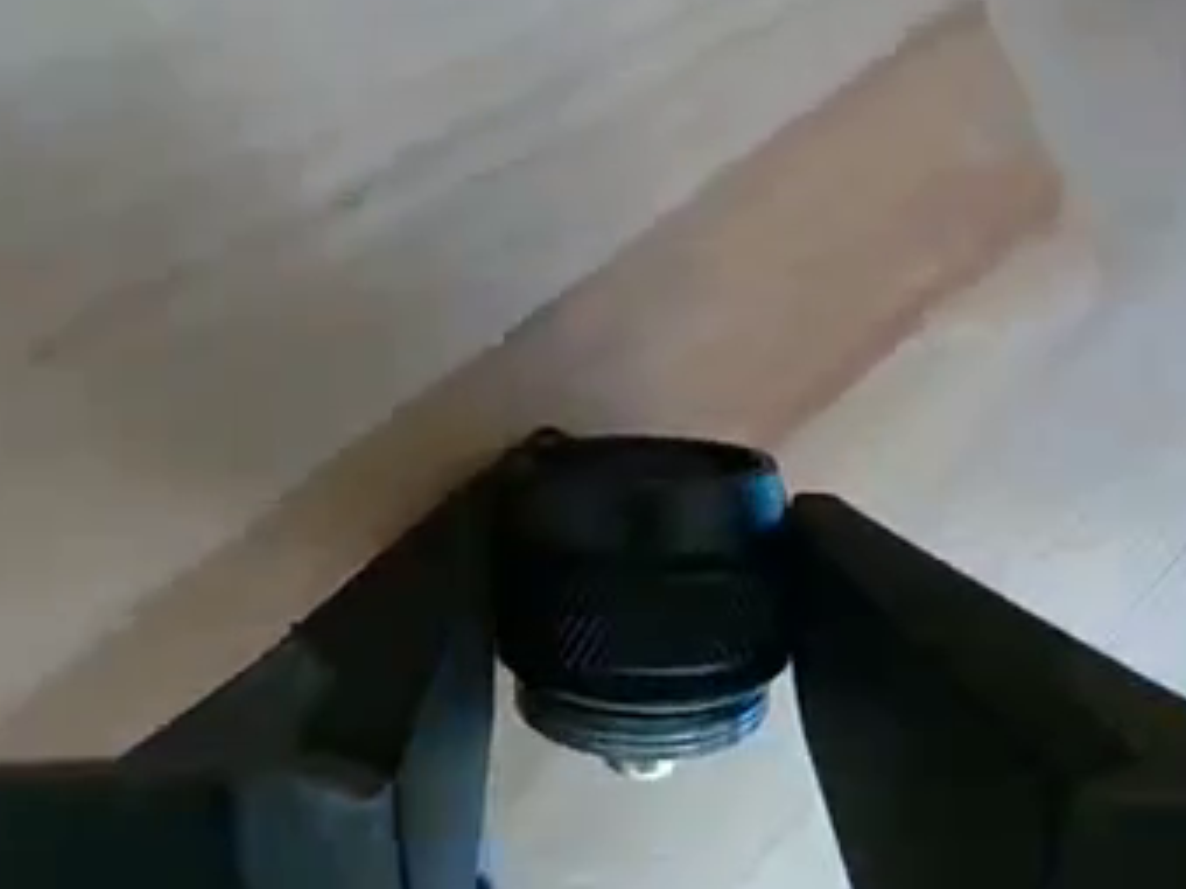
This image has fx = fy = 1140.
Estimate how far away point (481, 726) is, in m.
0.09
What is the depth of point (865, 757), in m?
0.09
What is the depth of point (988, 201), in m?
0.14
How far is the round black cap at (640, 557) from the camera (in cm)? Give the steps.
True span: about 2.9 cm
Edge pixels: (640, 435), (640, 775)
Apparent span = 775 - 435 = 340 px
Distance from the camera = focal length * true span / apparent span = 1140 * 2.9 / 340 = 9.7 cm
